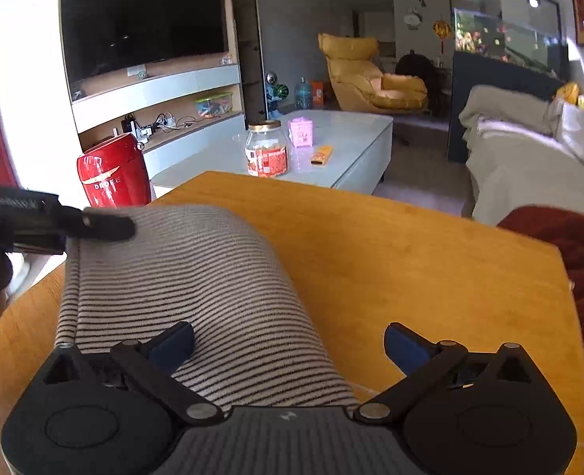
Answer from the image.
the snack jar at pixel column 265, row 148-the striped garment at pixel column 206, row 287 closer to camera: The striped garment
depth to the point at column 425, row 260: 274 millimeters
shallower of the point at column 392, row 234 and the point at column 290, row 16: The point at column 392, row 234
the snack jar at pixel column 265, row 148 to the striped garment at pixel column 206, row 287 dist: 630 millimeters
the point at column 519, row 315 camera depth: 199 millimeters
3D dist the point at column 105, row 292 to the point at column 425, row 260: 276 millimeters
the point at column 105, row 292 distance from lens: 143 millimeters
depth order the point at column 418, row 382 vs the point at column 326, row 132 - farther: The point at column 326, row 132
